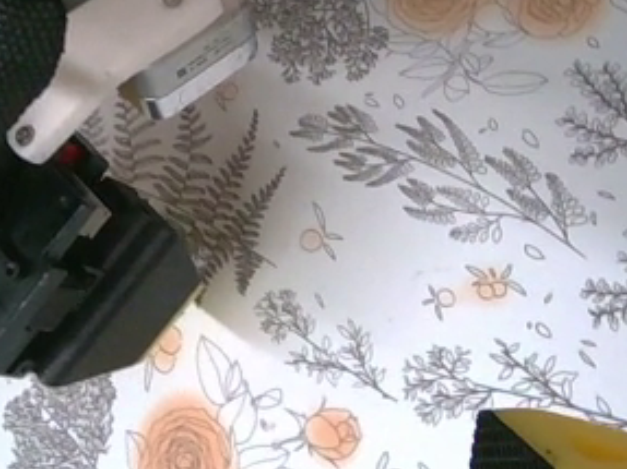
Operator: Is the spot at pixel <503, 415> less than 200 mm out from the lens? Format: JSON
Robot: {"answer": true}
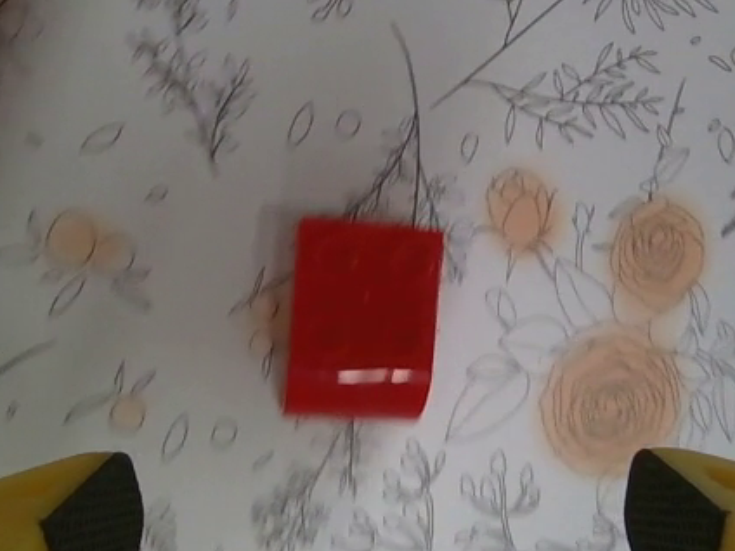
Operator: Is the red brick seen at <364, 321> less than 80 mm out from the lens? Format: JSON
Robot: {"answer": false}
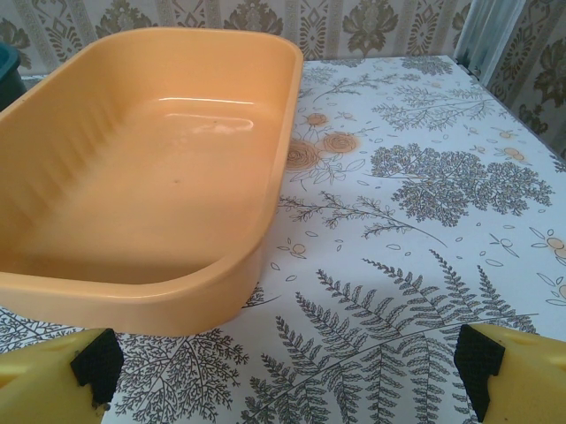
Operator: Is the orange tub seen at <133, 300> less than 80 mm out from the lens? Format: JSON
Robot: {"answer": false}
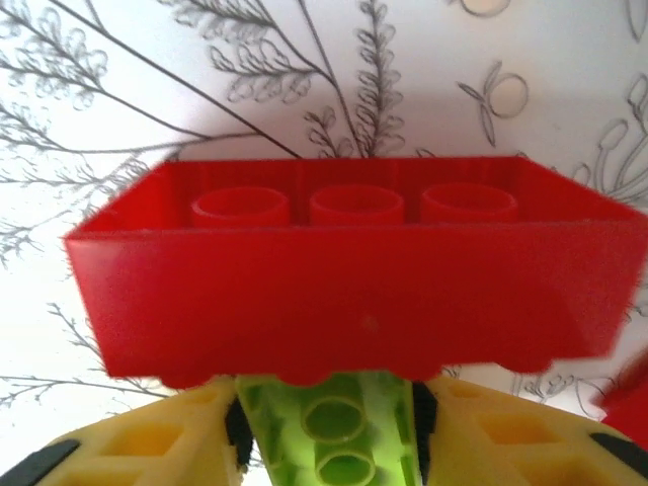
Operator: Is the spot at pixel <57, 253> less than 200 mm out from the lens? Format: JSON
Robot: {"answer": true}
